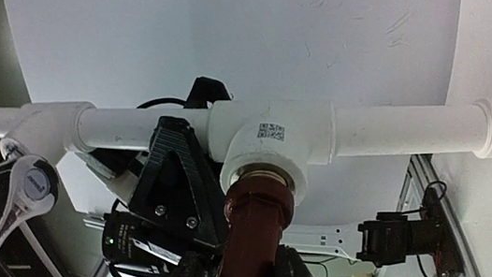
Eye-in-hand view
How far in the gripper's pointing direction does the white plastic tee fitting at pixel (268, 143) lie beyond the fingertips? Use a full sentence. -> Along the gripper's pointing direction, the white plastic tee fitting at pixel (268, 143) lies ahead of the fingertips by 2.0 in.
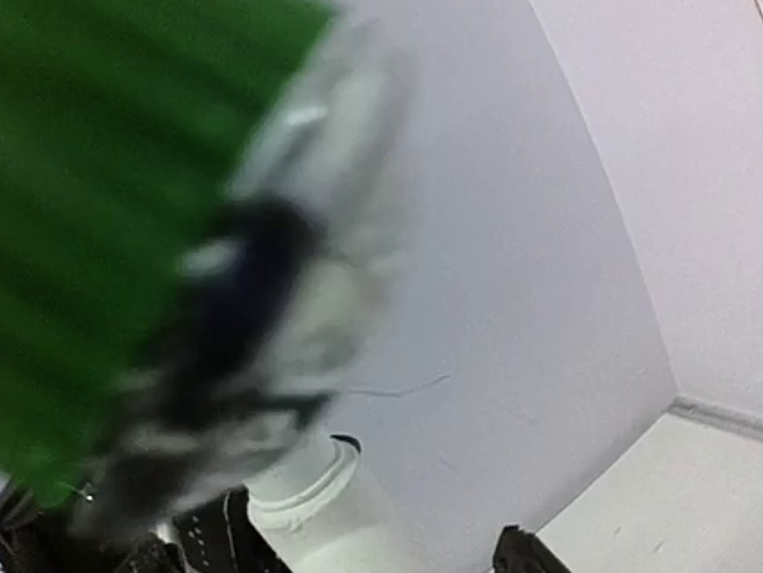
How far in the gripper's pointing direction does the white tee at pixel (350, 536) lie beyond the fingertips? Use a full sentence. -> Along the gripper's pointing direction, the white tee at pixel (350, 536) lies ahead of the fingertips by 1.3 in.
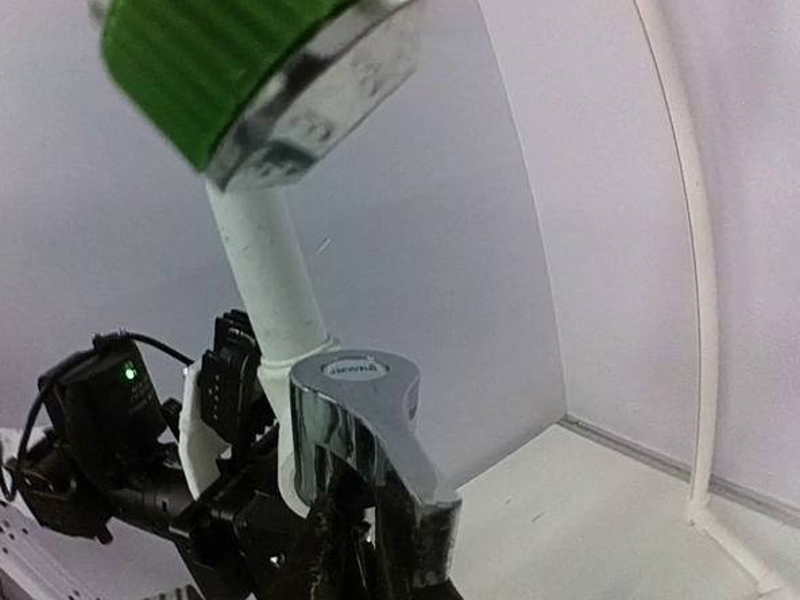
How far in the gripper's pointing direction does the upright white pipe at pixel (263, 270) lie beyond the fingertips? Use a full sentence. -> Along the gripper's pointing direction, the upright white pipe at pixel (263, 270) lies ahead of the fingertips by 2.8 in.
